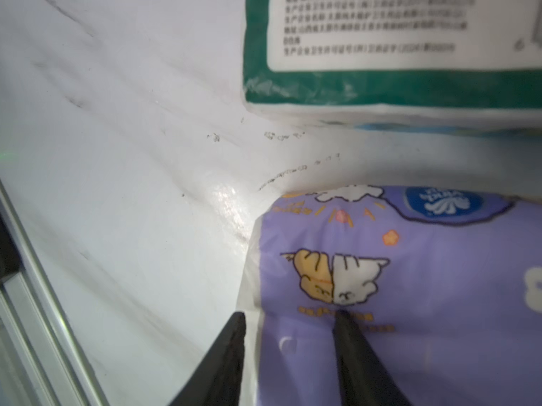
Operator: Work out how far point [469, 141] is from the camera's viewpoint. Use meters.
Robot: 0.105
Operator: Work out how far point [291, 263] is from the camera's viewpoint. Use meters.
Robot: 0.086
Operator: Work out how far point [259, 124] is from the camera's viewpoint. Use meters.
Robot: 0.133
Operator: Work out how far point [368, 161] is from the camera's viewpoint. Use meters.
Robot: 0.119
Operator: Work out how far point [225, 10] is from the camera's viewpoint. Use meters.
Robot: 0.129
